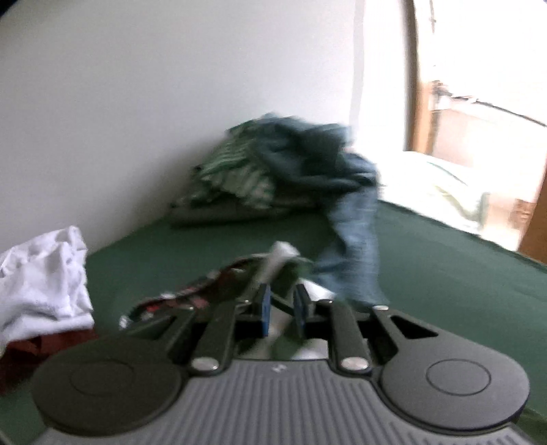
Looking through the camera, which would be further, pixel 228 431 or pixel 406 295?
pixel 406 295

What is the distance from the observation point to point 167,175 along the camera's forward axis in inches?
17.10

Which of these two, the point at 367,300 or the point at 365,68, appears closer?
the point at 367,300

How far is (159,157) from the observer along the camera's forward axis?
0.41 m

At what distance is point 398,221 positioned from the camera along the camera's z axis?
39.2 centimetres

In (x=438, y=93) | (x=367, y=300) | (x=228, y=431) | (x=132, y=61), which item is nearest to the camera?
(x=228, y=431)

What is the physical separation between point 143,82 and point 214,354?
446 mm

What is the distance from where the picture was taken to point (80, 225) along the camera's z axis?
1.102 feet

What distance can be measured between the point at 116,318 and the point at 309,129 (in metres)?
0.41

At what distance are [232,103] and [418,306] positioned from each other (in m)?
0.48

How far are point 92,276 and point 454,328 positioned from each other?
49.0 cm

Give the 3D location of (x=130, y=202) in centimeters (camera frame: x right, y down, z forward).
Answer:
(-27.2, -4.4, 39.8)

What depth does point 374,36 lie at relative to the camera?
28.60 inches

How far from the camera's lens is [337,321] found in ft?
0.26

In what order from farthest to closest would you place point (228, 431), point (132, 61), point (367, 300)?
point (132, 61) → point (367, 300) → point (228, 431)

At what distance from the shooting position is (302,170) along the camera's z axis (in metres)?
0.41

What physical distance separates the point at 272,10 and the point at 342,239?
53.0cm

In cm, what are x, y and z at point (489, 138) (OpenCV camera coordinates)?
(190.9, -81.7, 167.4)

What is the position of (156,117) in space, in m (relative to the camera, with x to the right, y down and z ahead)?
(-0.222, -0.192, 0.378)

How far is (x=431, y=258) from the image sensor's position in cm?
30.9

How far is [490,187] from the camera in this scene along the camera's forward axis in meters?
0.83

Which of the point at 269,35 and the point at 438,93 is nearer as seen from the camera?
the point at 269,35

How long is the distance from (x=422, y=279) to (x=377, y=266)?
62 millimetres
